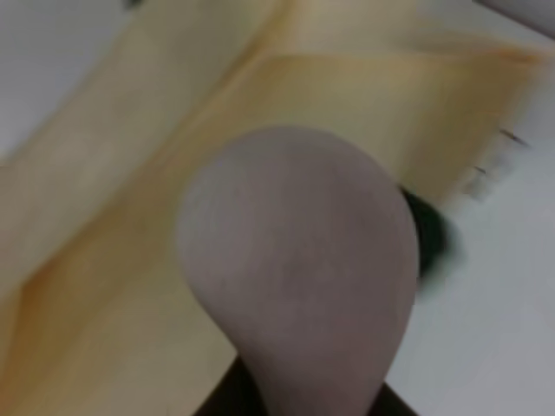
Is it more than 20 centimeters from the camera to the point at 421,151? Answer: Yes
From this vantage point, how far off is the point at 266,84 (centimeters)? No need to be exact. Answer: ~36 centimeters
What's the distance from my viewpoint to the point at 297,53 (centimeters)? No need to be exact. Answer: ~36 centimeters
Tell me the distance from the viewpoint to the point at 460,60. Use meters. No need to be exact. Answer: ~0.33 meters
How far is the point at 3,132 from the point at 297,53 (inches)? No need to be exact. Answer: ~9 inches
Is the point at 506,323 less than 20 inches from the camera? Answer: Yes
